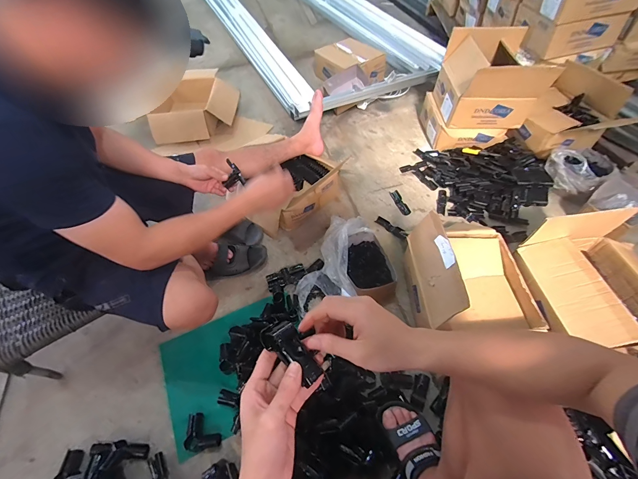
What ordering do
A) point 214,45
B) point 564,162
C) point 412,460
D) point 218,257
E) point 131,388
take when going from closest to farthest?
point 412,460
point 131,388
point 218,257
point 564,162
point 214,45

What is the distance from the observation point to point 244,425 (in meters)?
0.334

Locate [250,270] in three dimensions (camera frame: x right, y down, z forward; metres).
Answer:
(-0.230, 0.104, 1.039)

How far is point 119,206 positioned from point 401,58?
1640 mm

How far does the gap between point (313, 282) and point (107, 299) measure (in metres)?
0.535

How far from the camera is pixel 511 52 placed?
1205 mm

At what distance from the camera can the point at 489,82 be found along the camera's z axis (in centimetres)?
114.6

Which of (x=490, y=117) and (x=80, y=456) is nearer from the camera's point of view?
(x=80, y=456)

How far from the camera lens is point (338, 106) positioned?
1520 mm

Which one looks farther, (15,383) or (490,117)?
(490,117)

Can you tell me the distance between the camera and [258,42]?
5.478 feet

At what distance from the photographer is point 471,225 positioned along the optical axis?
1015 mm

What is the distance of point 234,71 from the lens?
78.28 inches

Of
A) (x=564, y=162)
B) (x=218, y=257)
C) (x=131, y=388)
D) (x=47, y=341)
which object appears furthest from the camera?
(x=564, y=162)

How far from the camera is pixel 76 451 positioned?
74.9 centimetres

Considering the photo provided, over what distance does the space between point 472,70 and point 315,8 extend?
177.6 cm

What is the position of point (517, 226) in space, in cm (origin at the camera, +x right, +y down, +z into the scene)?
(71.4, -4.6, 110.9)

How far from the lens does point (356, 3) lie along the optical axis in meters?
1.941

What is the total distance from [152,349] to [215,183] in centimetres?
51.9

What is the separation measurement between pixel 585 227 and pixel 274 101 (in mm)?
1426

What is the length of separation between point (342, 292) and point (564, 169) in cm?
96.2

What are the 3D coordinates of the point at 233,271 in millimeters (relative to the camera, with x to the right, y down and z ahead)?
(-282, 106, 1019)
